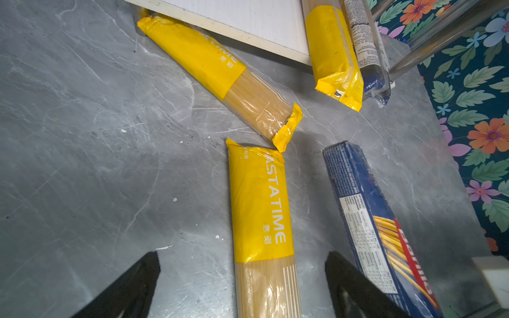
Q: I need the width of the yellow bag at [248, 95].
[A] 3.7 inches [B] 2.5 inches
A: B
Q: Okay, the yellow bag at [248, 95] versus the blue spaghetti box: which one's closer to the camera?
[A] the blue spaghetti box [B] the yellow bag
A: A
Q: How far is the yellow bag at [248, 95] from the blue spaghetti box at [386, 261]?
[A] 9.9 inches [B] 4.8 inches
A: A
